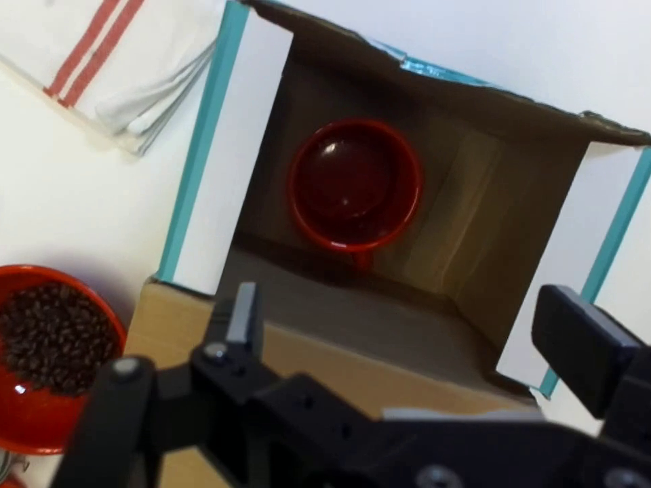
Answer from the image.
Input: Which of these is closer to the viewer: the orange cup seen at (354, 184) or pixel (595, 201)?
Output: pixel (595, 201)
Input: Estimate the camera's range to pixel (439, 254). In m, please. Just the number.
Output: 0.446
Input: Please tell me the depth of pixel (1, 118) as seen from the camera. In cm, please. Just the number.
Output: 40.9
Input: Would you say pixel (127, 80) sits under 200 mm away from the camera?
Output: nope
